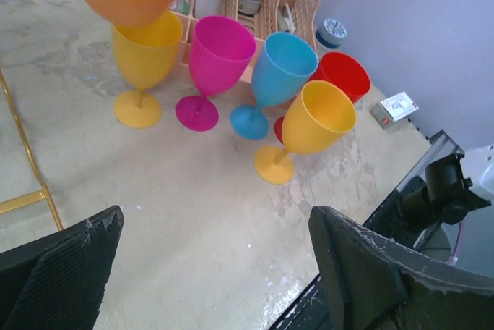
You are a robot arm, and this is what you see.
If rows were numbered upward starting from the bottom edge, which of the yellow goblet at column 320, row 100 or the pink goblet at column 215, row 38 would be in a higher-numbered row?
the pink goblet
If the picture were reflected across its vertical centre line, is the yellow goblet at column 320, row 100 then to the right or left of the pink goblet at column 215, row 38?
left
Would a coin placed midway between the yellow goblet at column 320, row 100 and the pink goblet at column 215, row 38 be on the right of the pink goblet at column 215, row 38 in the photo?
yes
